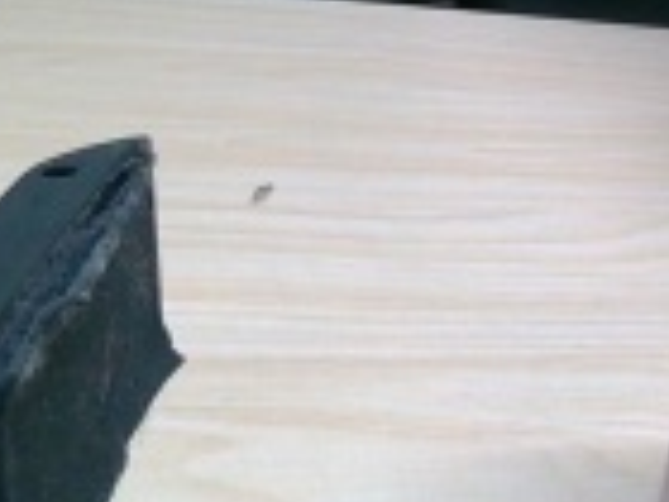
(1) Depth-wise, which is further back, the surface at (93, 74) or the surface at (470, 461)?
Solution: the surface at (93, 74)
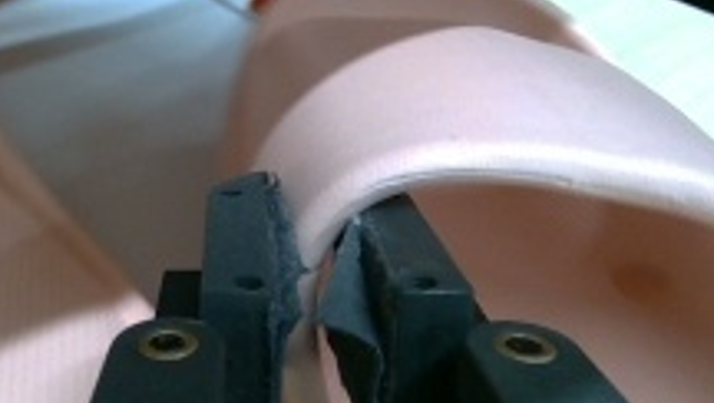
(2) Depth-wise, which is further back, the surface at (401, 249) or the surface at (120, 282)?
Solution: the surface at (120, 282)
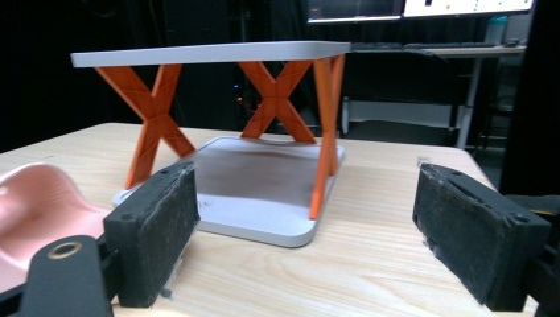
(3) Depth-wise, which is further back, the surface at (35, 108) or the surface at (29, 189)?
Solution: the surface at (35, 108)
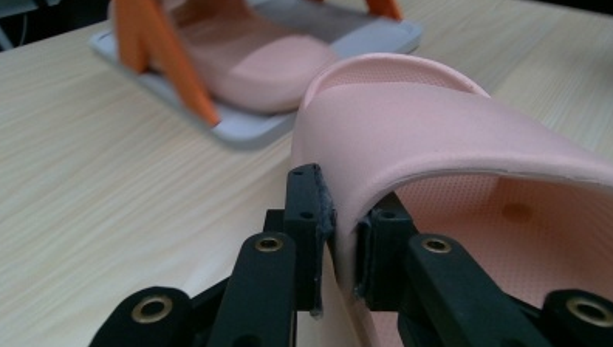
(4) Depth-wise, which is further back, the surface at (82, 228) or the surface at (85, 307)?
Solution: the surface at (82, 228)
